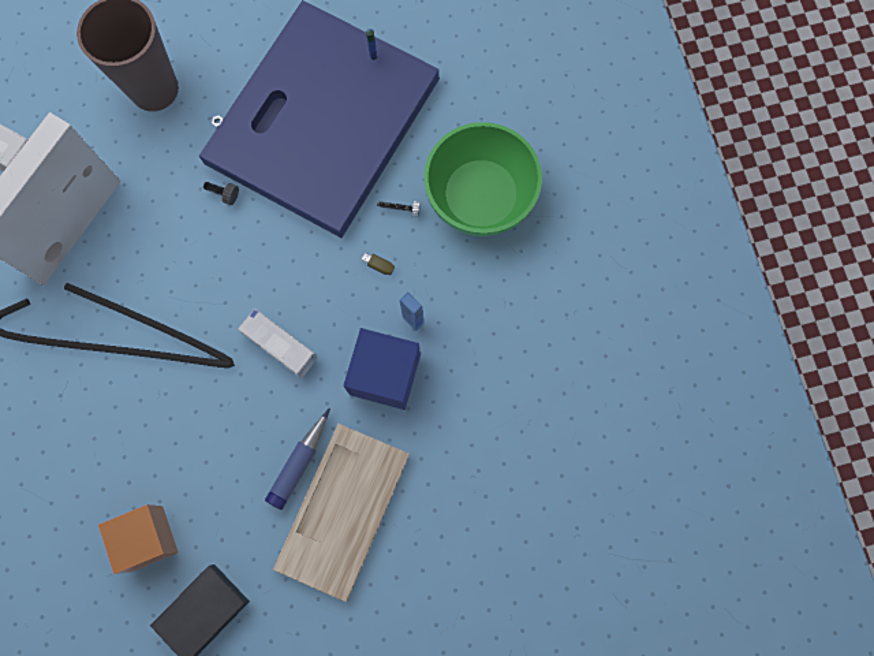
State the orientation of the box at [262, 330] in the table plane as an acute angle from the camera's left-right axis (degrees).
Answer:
37
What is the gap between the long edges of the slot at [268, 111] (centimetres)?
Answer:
1.8
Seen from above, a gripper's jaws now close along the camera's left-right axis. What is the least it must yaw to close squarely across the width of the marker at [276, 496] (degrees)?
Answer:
31
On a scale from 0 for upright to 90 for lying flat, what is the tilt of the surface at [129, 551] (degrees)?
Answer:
90
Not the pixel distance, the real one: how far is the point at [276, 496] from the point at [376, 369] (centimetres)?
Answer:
13.8
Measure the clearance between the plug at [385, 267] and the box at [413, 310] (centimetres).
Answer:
3.8
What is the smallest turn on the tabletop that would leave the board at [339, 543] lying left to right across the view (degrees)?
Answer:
67
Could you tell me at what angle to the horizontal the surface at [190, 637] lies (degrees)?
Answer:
0
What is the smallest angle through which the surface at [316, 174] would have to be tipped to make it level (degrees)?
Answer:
0
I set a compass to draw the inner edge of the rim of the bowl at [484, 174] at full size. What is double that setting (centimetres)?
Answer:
9.7
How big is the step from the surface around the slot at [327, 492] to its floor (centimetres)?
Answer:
0.7
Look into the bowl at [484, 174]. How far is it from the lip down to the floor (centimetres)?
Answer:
3.9
